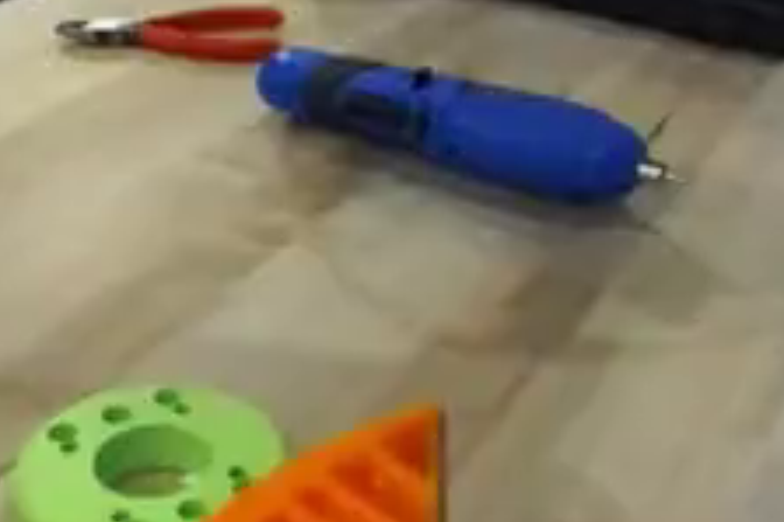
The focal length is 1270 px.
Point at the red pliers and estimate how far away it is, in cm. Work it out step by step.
Pixel: (176, 29)
Opposite edges: (57, 33), (278, 33)
Span in the image = 278 - 57 = 221 px
True span ≈ 12.9 cm
Distance = focal length × true span / span in the image = 1270 × 12.9 / 221 = 74.1 cm
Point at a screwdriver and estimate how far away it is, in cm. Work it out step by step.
Pixel: (446, 120)
Opposite edges: (448, 168), (469, 83)
Span in the image = √((469 - 448)² + (168 - 83)²) = 88 px
True span ≈ 4.1 cm
Distance = focal length × true span / span in the image = 1270 × 4.1 / 88 = 59.2 cm
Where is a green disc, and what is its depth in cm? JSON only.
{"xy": [148, 471], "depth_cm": 43.2}
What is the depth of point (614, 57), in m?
0.773
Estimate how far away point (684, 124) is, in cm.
69.5
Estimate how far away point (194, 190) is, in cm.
61.0
